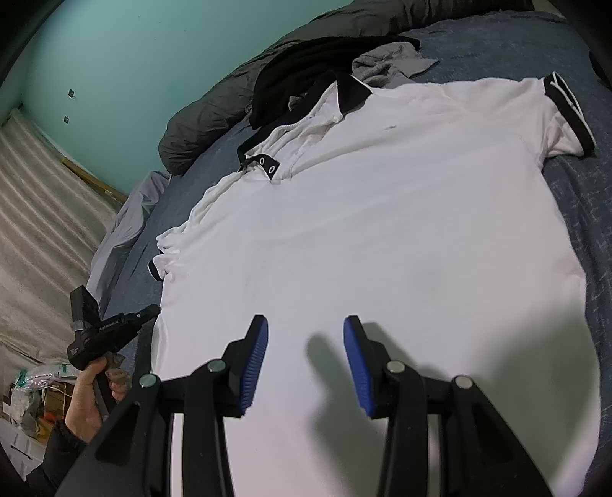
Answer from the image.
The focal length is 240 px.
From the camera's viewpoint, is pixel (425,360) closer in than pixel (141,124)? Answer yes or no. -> Yes
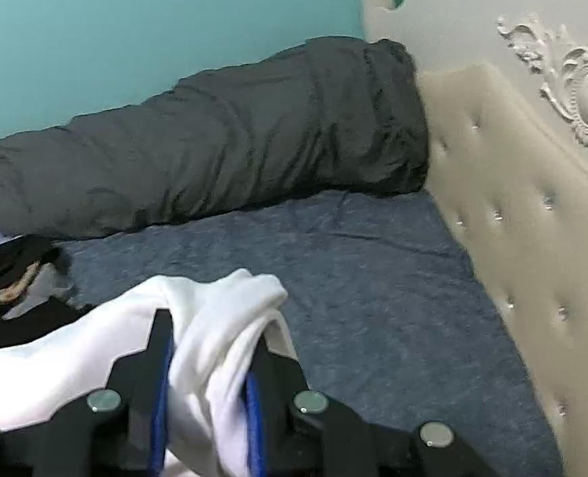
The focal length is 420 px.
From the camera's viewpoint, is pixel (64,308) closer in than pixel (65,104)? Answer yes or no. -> Yes
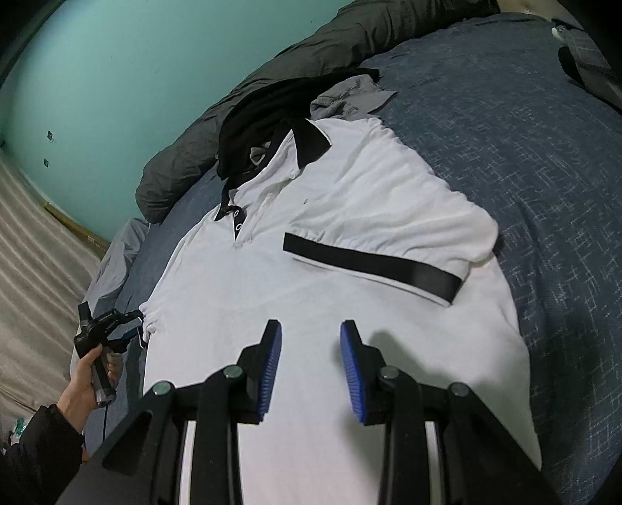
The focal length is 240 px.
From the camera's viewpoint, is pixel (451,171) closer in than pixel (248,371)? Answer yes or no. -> No
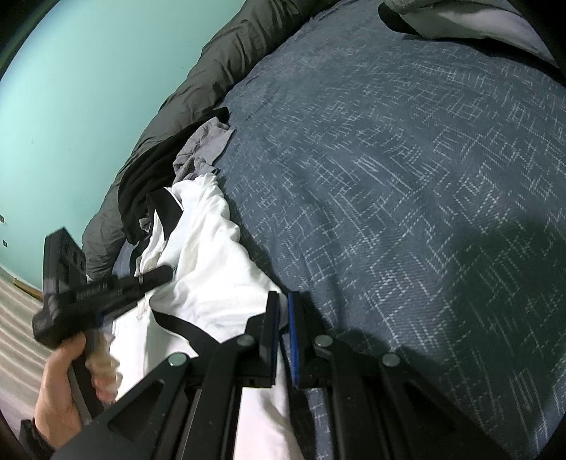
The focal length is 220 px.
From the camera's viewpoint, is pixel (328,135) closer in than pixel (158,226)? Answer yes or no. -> Yes
